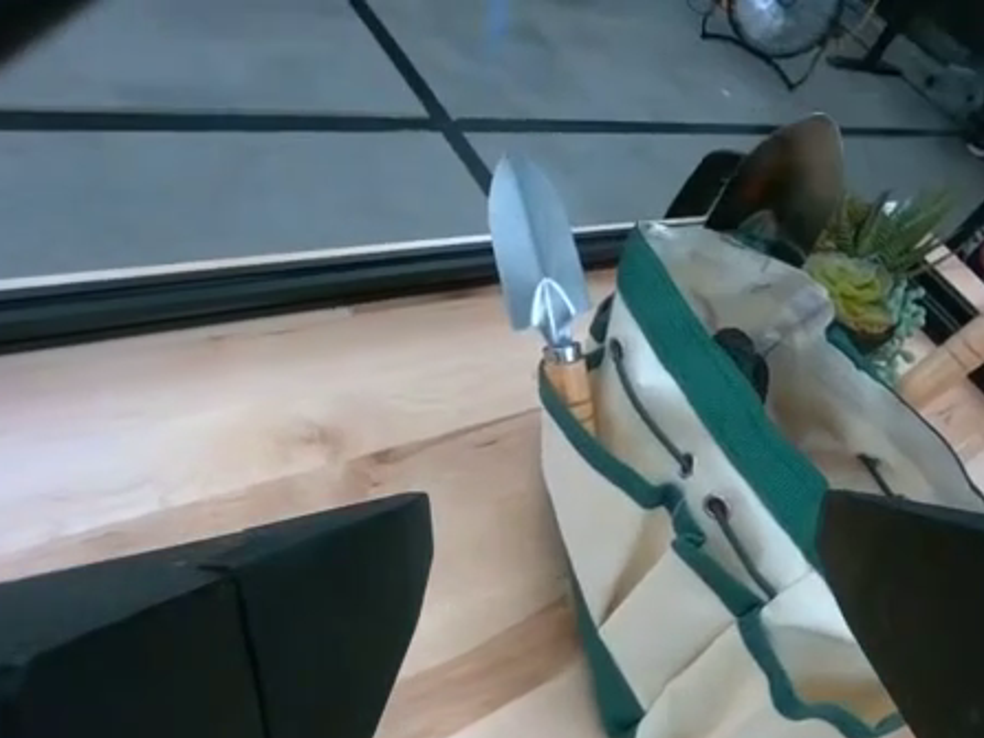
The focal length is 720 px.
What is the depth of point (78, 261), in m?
1.373
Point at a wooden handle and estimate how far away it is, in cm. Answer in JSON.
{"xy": [569, 375], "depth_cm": 28.7}
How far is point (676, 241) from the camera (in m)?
0.303
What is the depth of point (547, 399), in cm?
29.3
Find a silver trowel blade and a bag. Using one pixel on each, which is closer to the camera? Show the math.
Silver trowel blade: at (533, 243), depth ≈ 27.8 cm
Bag: at (740, 686), depth ≈ 24.4 cm
Depths: 24.4 < 27.8
Answer: bag
